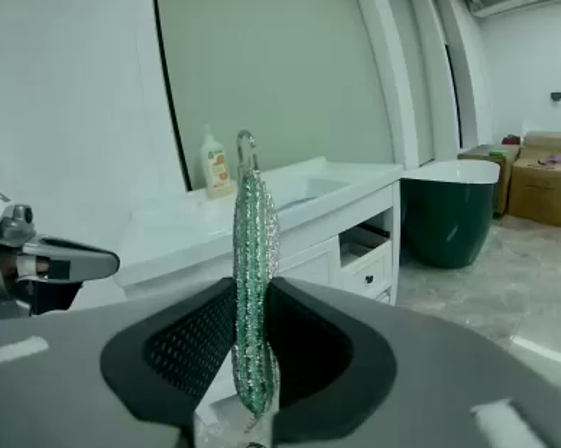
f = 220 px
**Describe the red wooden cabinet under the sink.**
The cabinet is white, not red.

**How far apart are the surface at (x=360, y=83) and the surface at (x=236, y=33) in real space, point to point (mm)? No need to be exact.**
923 millimeters

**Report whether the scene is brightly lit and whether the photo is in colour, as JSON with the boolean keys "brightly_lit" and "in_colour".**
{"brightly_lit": true, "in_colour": true}

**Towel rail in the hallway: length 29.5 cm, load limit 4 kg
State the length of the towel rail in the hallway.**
29.5 cm

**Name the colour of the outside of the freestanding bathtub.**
Dark green

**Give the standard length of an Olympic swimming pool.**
50 metres

